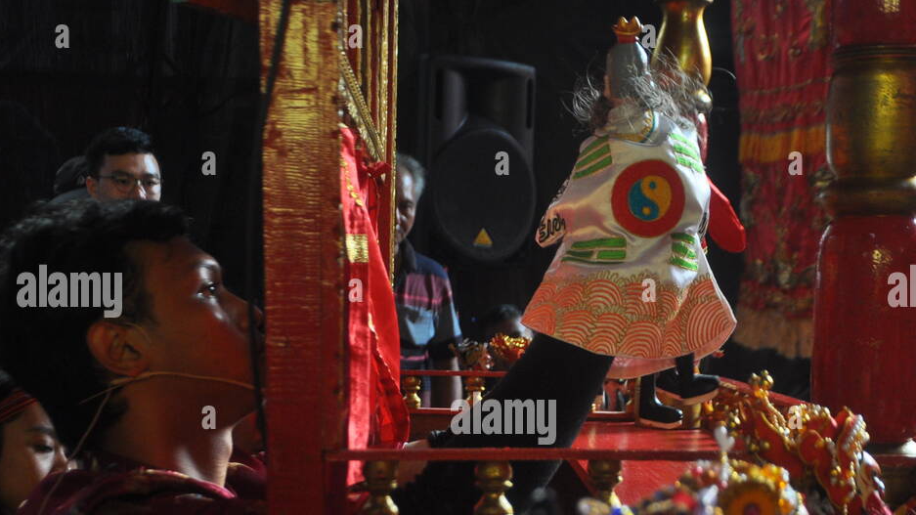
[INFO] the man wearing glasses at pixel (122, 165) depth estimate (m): 3.23
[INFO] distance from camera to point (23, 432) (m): 2.46
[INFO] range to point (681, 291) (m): 2.32
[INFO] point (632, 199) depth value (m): 2.25
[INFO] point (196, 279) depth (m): 1.96
